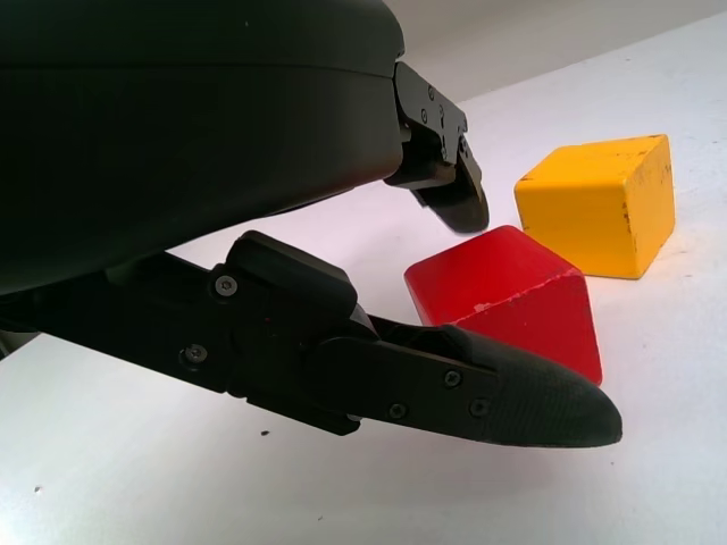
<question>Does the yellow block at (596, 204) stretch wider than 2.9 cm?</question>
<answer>yes</answer>
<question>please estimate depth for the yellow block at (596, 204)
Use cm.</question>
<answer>It's 16.7 cm away.</answer>
